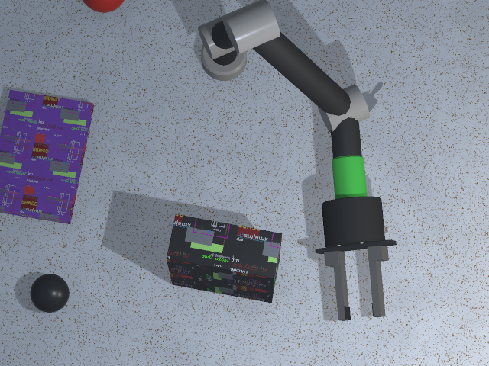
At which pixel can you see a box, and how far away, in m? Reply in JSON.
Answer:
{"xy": [224, 258], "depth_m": 2.205}

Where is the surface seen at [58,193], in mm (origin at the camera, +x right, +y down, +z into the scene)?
(-277, 15, 2407)

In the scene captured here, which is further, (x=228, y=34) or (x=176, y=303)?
(x=176, y=303)

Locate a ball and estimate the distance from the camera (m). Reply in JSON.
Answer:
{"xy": [50, 293], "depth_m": 2.329}

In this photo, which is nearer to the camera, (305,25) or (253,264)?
(253,264)

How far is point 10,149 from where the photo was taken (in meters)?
2.423

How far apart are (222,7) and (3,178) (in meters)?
0.429

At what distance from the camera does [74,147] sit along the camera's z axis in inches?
95.44

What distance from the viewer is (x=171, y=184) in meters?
2.427

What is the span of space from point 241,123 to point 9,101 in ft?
1.153

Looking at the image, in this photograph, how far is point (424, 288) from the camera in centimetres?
238.7

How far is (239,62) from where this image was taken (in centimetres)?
243.8

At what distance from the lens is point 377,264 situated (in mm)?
2246

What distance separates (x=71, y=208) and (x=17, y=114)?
0.169 meters

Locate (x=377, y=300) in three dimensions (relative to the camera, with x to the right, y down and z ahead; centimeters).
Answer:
(18.4, 16.2, 223.3)

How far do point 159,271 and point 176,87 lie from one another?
28.7cm

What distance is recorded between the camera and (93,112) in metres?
2.455

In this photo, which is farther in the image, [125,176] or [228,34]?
[125,176]

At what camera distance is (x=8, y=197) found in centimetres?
240.5
